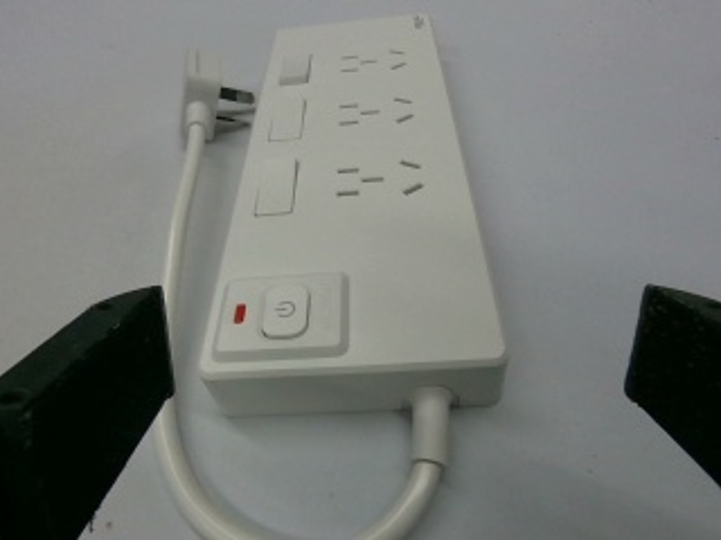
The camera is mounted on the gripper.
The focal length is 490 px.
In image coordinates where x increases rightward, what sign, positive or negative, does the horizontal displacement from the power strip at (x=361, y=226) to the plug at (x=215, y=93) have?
negative
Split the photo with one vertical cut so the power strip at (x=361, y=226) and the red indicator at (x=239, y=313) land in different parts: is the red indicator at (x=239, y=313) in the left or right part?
left
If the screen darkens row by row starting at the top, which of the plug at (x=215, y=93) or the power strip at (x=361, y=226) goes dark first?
the plug
